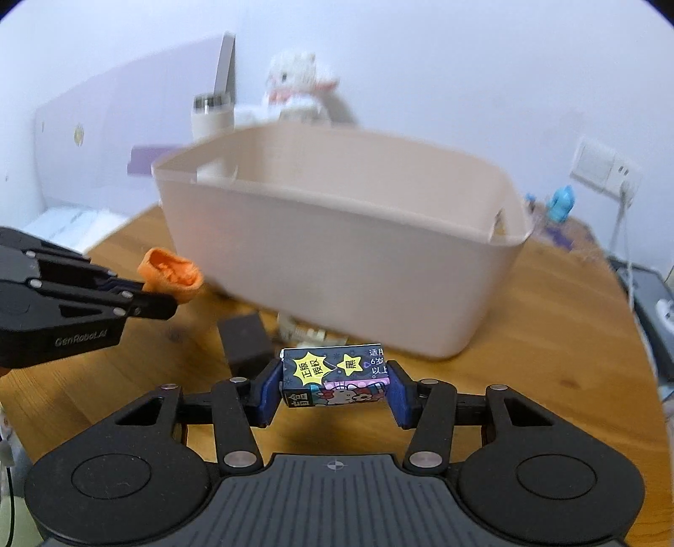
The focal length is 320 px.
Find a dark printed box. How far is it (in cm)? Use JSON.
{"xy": [340, 375], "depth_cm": 12.8}
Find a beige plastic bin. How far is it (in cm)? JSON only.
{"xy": [352, 230], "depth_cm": 17.2}
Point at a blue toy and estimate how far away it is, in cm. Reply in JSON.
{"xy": [560, 205], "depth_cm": 46.7}
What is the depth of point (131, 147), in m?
0.731
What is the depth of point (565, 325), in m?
0.277
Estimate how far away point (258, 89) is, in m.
0.622
